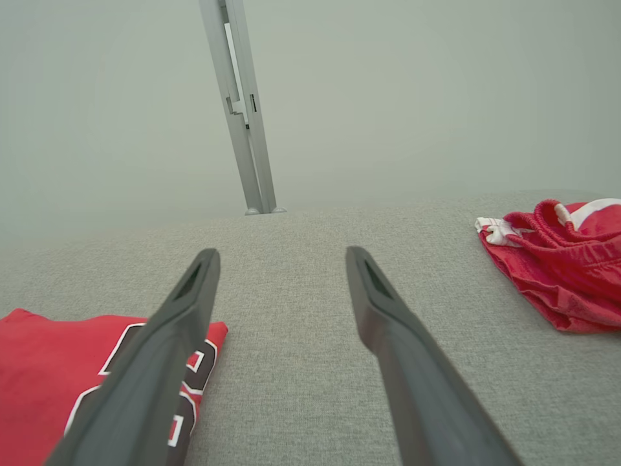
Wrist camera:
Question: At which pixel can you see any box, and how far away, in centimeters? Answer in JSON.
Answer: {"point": null, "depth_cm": null}

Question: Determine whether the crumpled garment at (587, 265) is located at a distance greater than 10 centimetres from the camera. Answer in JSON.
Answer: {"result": true}

